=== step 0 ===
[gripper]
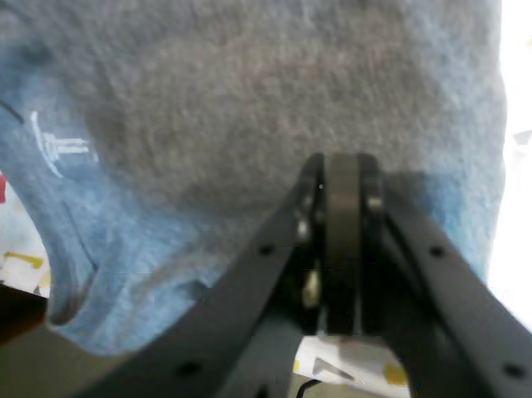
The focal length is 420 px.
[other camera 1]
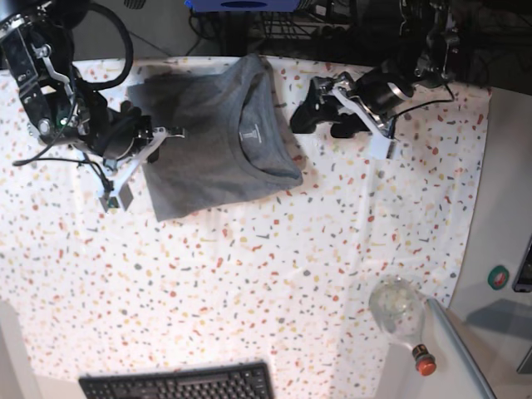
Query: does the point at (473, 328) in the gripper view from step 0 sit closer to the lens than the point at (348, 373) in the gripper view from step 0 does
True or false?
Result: true
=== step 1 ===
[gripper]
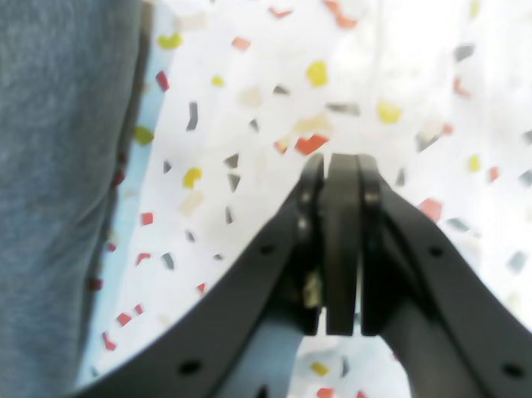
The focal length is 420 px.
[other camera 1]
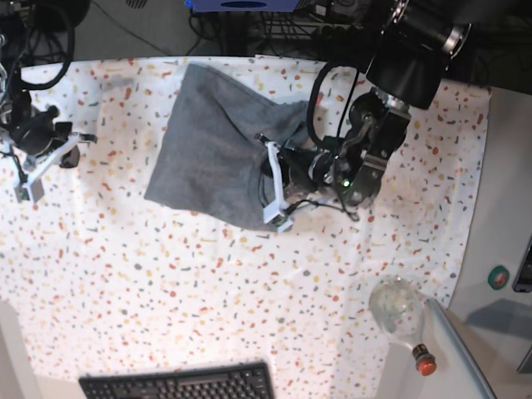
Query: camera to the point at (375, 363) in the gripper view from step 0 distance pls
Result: 8.4 inches
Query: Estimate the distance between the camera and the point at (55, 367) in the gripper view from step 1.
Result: 9.9 inches
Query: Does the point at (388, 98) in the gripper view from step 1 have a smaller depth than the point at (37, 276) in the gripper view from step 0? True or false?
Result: true
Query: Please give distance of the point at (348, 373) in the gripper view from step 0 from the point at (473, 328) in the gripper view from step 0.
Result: 7.2 inches
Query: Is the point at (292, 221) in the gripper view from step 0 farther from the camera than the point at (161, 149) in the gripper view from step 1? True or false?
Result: false
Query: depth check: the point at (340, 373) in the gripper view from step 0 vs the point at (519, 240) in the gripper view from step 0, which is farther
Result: the point at (340, 373) in the gripper view from step 0
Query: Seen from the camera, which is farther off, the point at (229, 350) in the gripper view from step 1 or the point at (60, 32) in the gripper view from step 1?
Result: the point at (60, 32) in the gripper view from step 1
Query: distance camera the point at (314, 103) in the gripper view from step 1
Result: 7.7 inches
